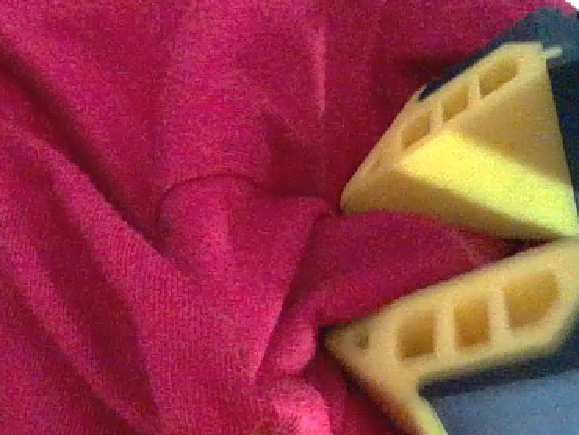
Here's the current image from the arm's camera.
what's the gap in depth from the point at [402, 368] to the point at [482, 188]
Measure in cm.

Around 3.5 cm.

Not the pixel distance, the real one: how far is the point at [402, 368] from the cloth seen at [39, 171], in cm?

Around 8.1 cm.

I want the one farther from the camera, the point at [75, 147] or the point at [224, 382].

The point at [75, 147].

